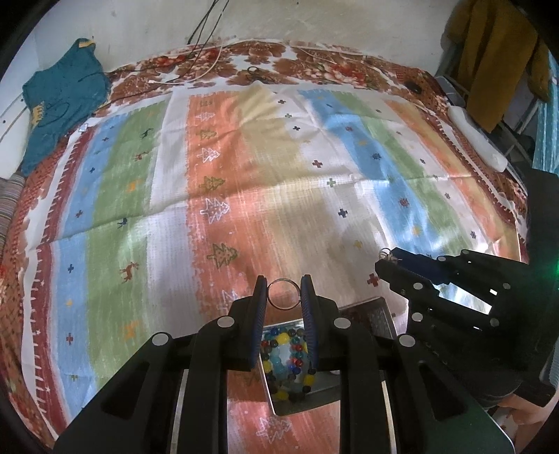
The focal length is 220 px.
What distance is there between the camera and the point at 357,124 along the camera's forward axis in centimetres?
47.4

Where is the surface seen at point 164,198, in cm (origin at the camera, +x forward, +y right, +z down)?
(29.6, -18.4, -4.9)

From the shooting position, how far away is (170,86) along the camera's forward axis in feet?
1.57

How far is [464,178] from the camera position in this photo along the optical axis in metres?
0.47

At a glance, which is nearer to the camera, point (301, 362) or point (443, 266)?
point (443, 266)

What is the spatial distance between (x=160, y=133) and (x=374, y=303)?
484mm

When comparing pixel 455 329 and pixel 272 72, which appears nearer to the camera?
pixel 455 329

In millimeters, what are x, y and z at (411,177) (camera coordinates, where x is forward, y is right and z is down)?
(404, 283, -116)

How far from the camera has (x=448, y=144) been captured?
0.57m

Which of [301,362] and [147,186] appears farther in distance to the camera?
[147,186]

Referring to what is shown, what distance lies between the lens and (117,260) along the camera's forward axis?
0.23m

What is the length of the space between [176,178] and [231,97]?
29.5 centimetres

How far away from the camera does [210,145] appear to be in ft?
1.20

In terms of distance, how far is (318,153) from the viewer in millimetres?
387

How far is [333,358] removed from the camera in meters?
0.06

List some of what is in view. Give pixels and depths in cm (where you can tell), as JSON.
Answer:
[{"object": "teal garment", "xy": [59, 101]}, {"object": "striped patterned cloth", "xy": [280, 192], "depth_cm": 32.2}, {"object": "plain silver ring", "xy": [284, 294]}]

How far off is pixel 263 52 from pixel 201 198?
0.70 meters

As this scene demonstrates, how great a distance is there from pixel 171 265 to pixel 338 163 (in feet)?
1.09
